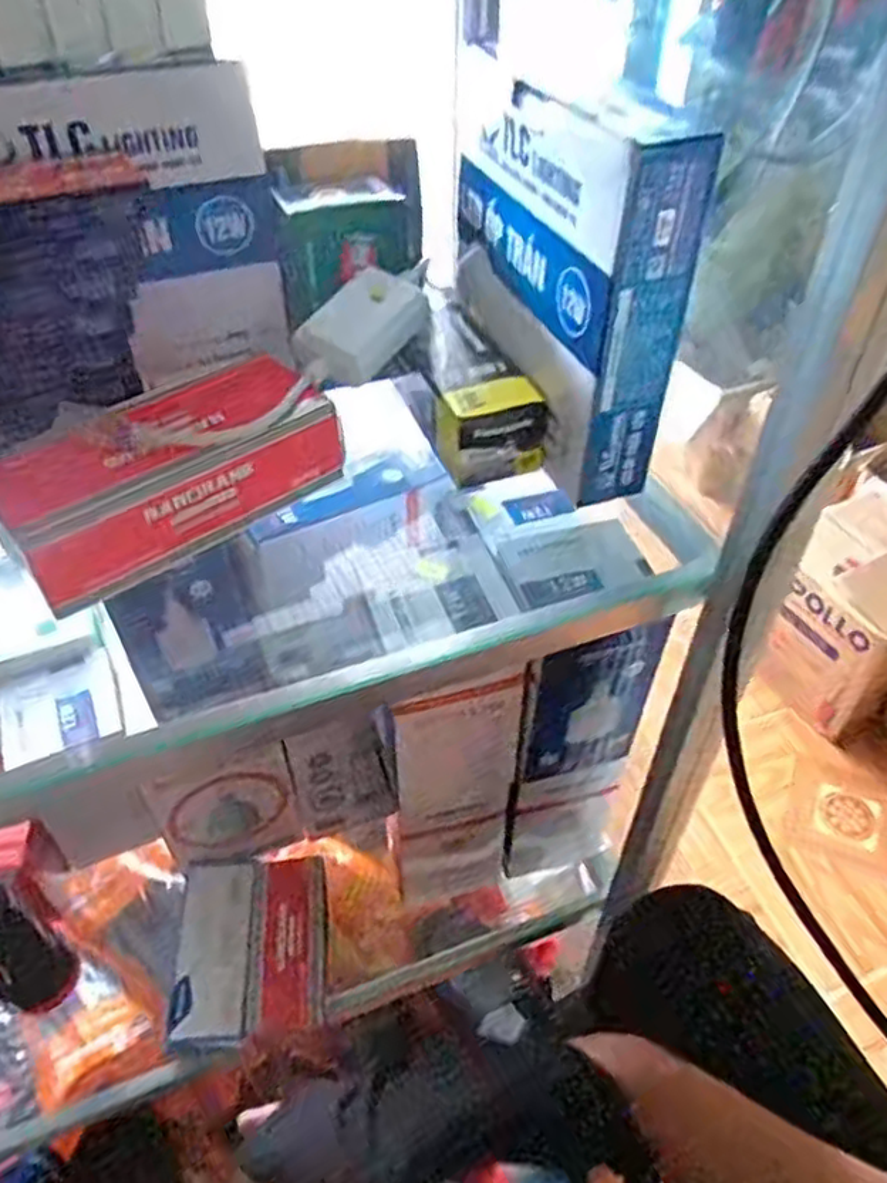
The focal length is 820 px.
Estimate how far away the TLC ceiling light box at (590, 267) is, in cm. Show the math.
Endpoints: (659, 131), (577, 504)
Actual size: about 20.4 cm
Size in pixels = sqrt((659 - 577)^2 + (504 - 131)^2) = 382 px
Distance from the camera = focal length * actual size / size in pixels = 820 * 20.4 / 382 = 43.8 cm
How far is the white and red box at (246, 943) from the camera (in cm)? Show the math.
Endpoints: (241, 862), (241, 1045)
Actual size: about 13.7 cm
Size in pixels = 1045 - 862 = 183 px
Distance from the camera = focal length * actual size / size in pixels = 820 * 13.7 / 183 = 61.4 cm
